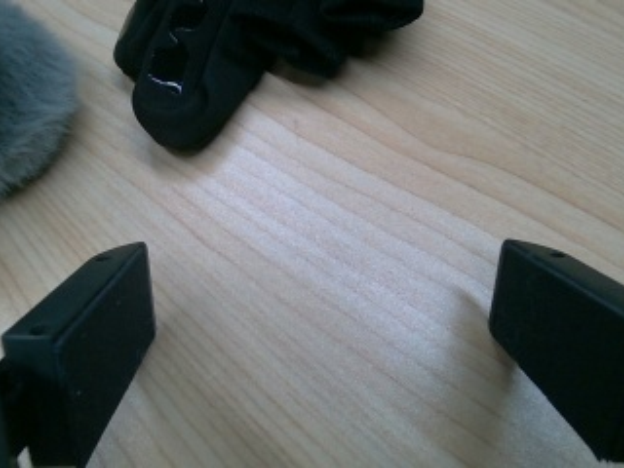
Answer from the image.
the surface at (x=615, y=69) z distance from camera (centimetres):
15.2
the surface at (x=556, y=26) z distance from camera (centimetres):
16.2
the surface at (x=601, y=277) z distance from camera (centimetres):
7.3
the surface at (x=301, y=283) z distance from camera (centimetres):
10.8
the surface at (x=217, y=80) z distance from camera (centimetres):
12.5
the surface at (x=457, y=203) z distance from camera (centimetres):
12.3
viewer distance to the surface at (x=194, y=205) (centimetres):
11.7
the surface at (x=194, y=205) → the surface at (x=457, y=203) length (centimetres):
7.4
